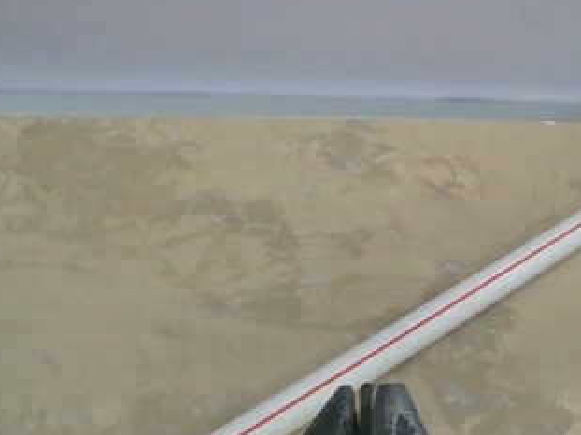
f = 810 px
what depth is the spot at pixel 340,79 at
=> 65.6cm
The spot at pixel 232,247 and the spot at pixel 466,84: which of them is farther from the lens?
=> the spot at pixel 466,84
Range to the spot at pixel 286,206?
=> 59.1cm
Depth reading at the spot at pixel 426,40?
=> 63.3cm
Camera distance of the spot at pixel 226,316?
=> 53.3cm
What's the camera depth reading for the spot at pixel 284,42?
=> 61.4cm
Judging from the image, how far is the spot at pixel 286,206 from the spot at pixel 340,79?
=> 12.9cm
